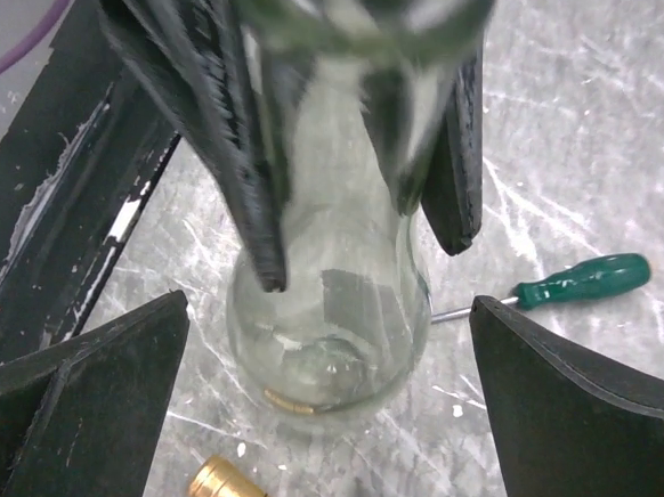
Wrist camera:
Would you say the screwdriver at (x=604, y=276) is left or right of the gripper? Looks like right.
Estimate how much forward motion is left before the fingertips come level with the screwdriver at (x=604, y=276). Something like 10.8 cm.
